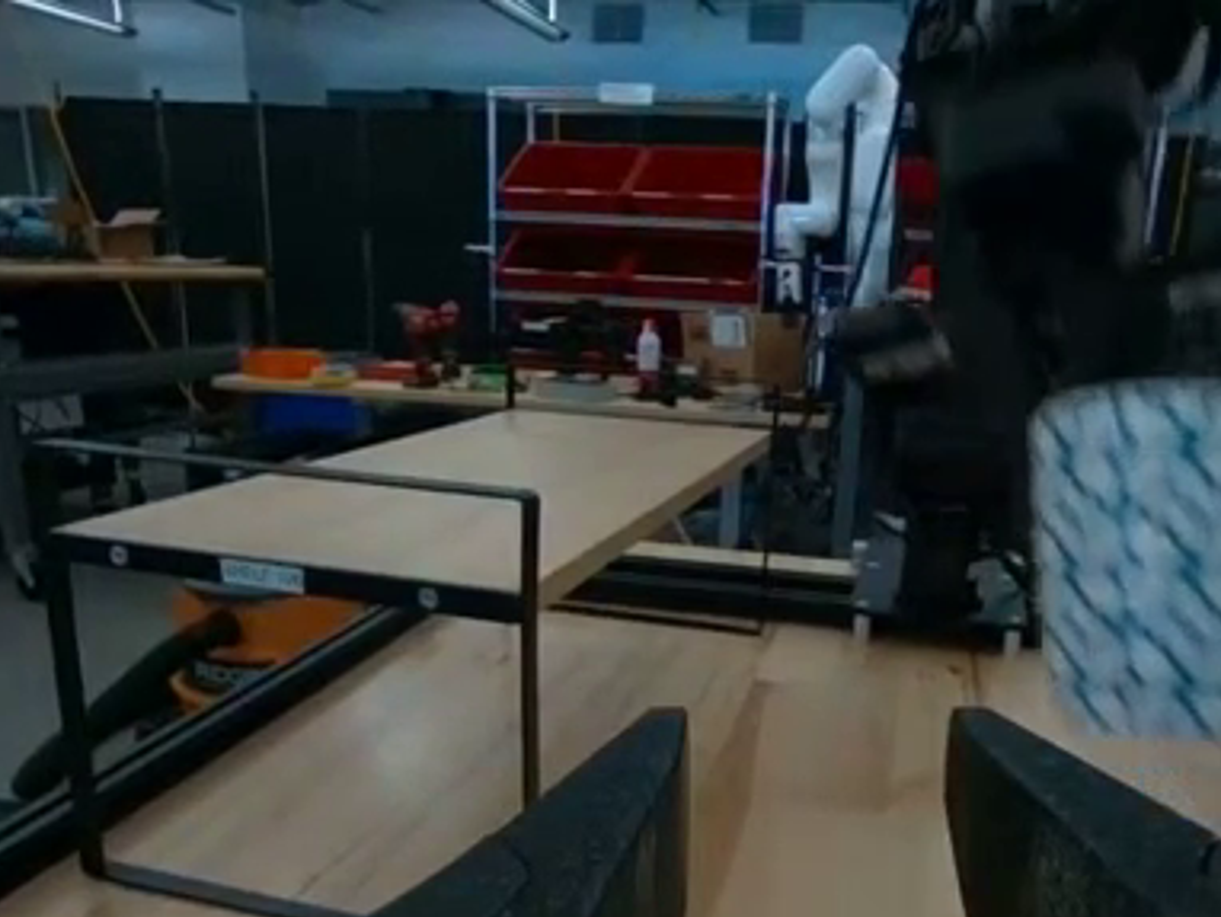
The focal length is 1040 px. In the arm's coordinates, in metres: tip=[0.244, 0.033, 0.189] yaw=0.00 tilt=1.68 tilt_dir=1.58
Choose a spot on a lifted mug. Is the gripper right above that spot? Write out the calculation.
Lifted mug: at (1168, 551)
Where the gripper would land: below the picture
Error right in the picture: about 0.117 m
Error up in the picture: about 0.199 m
Picture right, in the arm's axes = (cos(yaw), sin(yaw)) = (cos(0.00), sin(0.00)) = (1.000, 0.000)
Picture up, in the arm's axes = (-sin(yaw), cos(yaw)) = (0.000, 1.000)
Move = error right * picture right + error up * picture up = 0.117 * (1.000, 0.000) + 0.199 * (0.000, 1.000) = (0.117, 0.199) m
New position = tip + move = (0.244, 0.033) + (0.117, 0.199) = (0.361, 0.232) m
Distance to move = sqrt(0.117^2 + 0.199^2) = 0.231 m
Lined up (within 0.02 m)? 0.231 >= 0.02, so no
